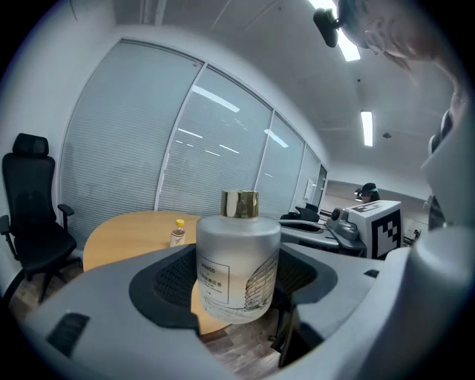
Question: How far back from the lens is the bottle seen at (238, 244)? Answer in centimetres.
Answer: 5.9cm

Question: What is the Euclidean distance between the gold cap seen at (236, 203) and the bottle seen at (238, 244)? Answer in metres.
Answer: 0.025m

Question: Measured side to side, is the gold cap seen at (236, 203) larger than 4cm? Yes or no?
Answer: no

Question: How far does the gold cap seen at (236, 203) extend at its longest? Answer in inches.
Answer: 1.0in

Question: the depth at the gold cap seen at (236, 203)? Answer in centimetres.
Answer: 7.1cm

